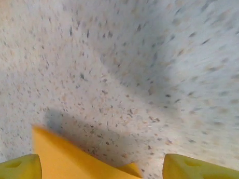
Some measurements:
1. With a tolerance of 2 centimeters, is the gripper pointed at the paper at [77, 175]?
No
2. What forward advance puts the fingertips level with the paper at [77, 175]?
Still 28 millimeters.
